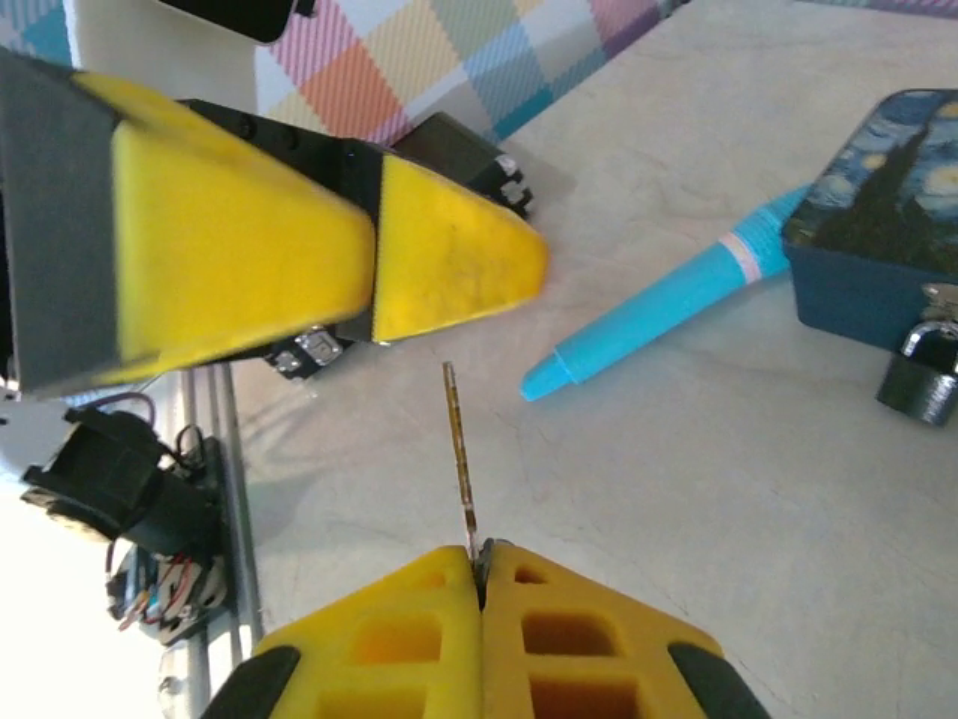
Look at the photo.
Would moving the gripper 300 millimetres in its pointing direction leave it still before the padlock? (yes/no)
no

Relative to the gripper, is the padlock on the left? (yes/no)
no

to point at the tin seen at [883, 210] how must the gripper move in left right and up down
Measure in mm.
The alignment correction needed for the tin in the end effector's frame is 209 millimetres right and 10 millimetres up.

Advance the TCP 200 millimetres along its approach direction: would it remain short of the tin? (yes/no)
yes

